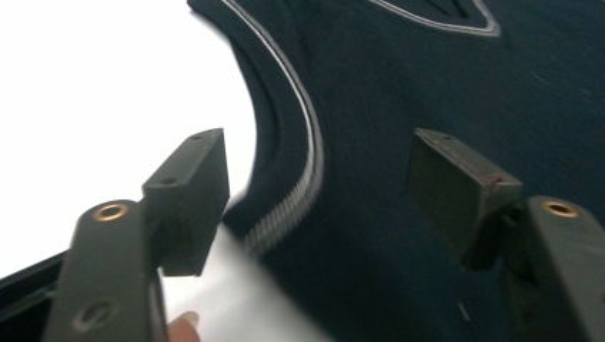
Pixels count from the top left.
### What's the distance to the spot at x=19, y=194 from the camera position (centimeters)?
Relative to the camera, the spot at x=19, y=194 sits at a depth of 14.1 centimeters.

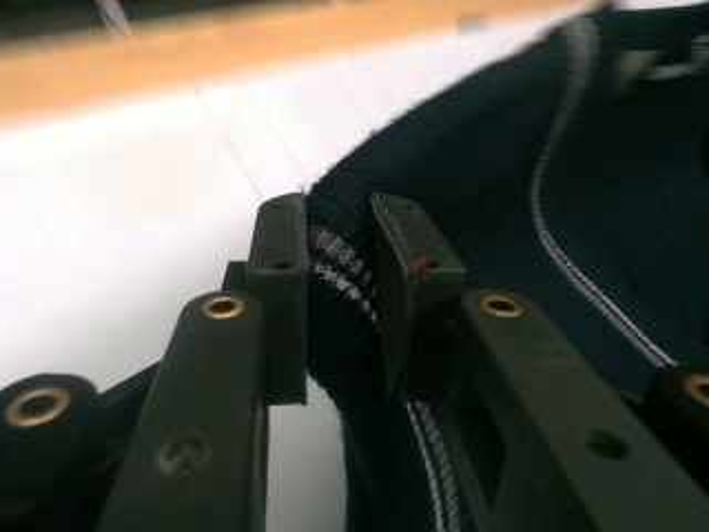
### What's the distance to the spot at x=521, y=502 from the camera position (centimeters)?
Relative to the camera, the spot at x=521, y=502 sits at a depth of 5.9 centimeters.

